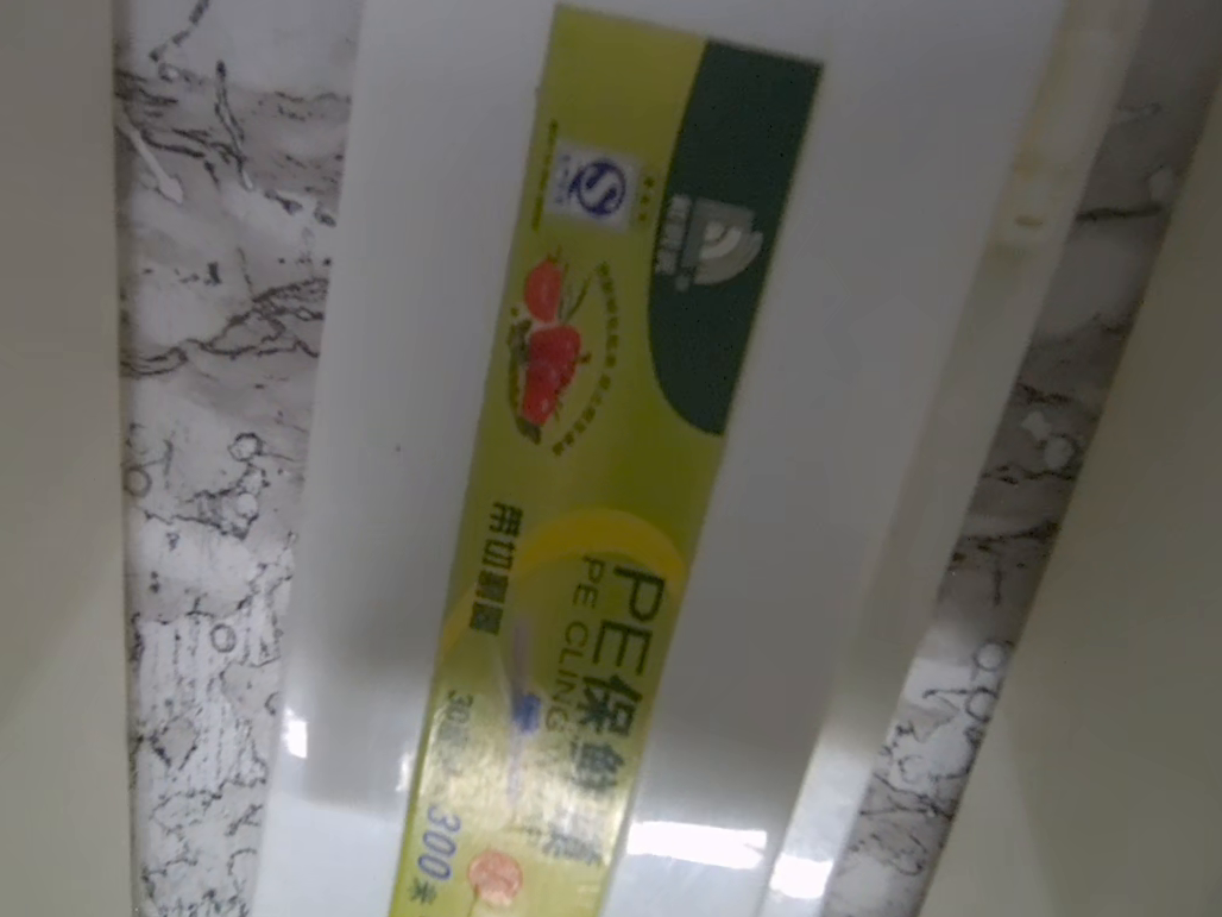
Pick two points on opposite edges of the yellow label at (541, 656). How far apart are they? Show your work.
Physical size ≈ 2.8 cm
Endpoints: (442, 634), (659, 682)
Apparent size = √((659 − 442)² + (682 − 634)²) = 222 px
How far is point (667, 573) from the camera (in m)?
0.098
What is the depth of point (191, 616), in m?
0.146
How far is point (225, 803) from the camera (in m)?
0.155
